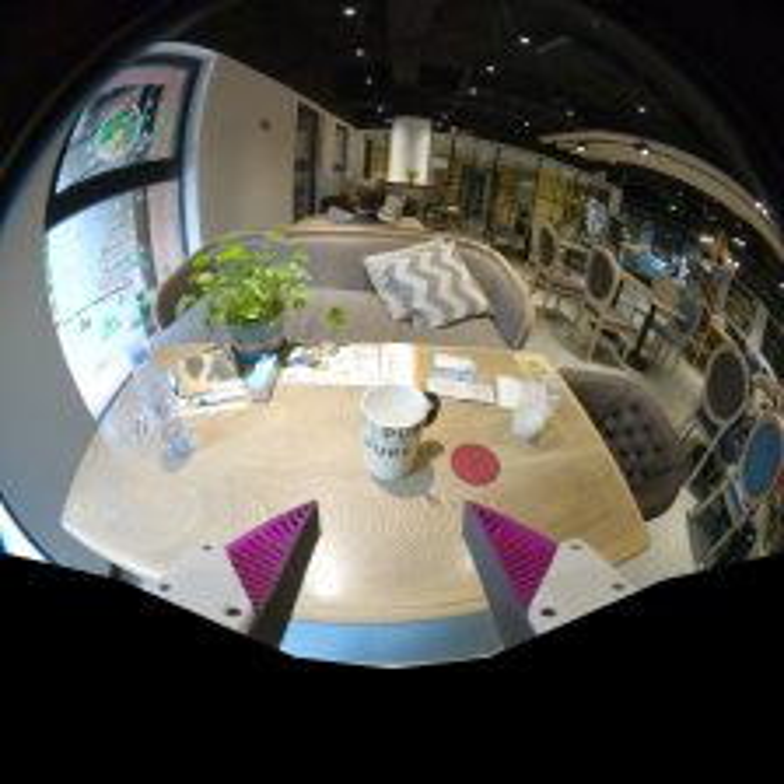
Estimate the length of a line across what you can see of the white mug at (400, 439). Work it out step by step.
Real size ≈ 13.1 cm
Edge pixels: (400, 386), (400, 474)
Size in pixels = 474 - 386 = 88 px
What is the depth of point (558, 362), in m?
2.25
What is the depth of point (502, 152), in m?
4.37
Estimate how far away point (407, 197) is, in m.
3.59
